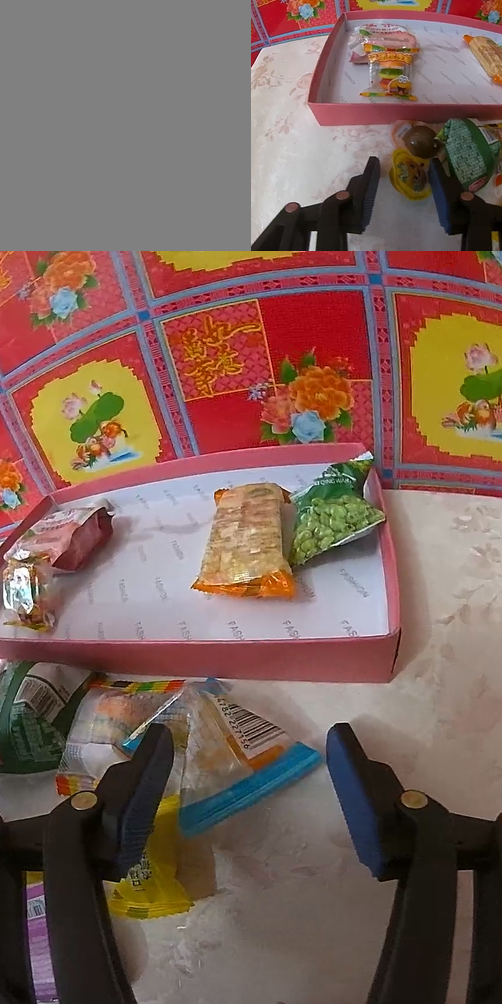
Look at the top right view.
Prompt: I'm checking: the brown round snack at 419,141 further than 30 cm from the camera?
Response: no

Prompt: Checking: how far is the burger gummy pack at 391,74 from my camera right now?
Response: 14.9 cm

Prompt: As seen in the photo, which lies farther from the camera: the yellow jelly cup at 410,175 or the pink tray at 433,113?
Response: the pink tray

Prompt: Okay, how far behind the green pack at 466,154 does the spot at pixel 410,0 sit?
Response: 9.3 cm

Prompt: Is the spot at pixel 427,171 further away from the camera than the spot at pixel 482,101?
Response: no

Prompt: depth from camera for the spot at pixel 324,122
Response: 14.7 cm

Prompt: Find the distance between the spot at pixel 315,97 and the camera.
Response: 14.1 cm

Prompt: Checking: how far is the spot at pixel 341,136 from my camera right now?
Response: 14.7 cm

